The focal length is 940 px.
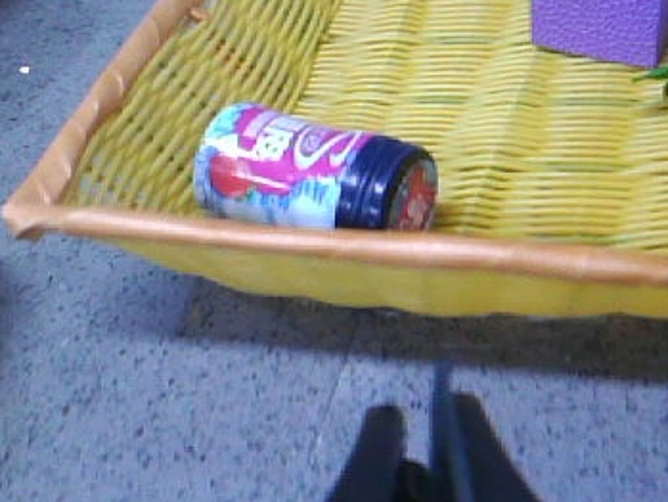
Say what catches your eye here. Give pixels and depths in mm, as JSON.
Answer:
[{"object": "yellow basket", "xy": [490, 250], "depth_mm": 264}, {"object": "small can", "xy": [314, 167], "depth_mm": 323}]

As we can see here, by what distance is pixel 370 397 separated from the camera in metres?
0.318

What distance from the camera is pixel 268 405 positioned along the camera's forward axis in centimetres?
32.3

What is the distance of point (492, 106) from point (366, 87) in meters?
0.061

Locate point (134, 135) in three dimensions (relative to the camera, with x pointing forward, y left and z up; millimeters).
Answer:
(357, 74, 43)

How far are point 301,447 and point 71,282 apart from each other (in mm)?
127

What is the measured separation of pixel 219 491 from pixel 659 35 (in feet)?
0.856

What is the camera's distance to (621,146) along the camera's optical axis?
1.247 ft

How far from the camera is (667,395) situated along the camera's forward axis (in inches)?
11.83

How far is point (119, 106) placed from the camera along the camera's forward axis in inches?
14.00

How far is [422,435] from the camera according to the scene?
0.336 ft

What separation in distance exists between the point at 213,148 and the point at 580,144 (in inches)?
6.01

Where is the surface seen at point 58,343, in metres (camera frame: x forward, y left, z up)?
(0.358, 0.101, -0.034)

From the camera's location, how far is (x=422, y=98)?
1.390 feet

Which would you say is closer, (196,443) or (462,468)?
(462,468)

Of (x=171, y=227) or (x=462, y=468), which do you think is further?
(x=171, y=227)

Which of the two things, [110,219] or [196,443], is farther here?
[196,443]

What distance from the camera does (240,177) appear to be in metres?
0.332
